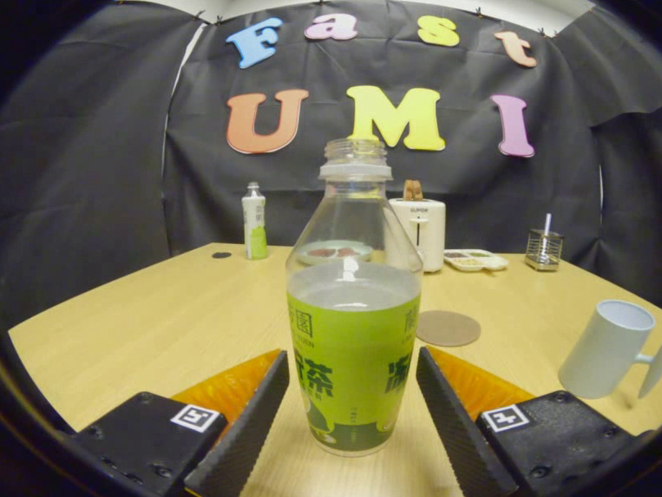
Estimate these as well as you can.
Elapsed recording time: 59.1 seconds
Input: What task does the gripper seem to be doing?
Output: Grasping or placing a bottle
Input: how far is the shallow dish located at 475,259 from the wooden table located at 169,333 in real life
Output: 61 cm.
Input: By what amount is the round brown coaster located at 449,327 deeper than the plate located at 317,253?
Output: 17 cm.
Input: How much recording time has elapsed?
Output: 59.1 seconds
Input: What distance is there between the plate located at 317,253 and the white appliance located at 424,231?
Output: 43 cm.
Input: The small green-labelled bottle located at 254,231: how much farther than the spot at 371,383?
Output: 53 cm.
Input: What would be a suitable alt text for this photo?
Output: A gripper surrounds a clear bottle with a green label on a wooden table, with colourful letters on a black backdrop.
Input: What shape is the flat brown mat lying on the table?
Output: The flat brown mat is round.
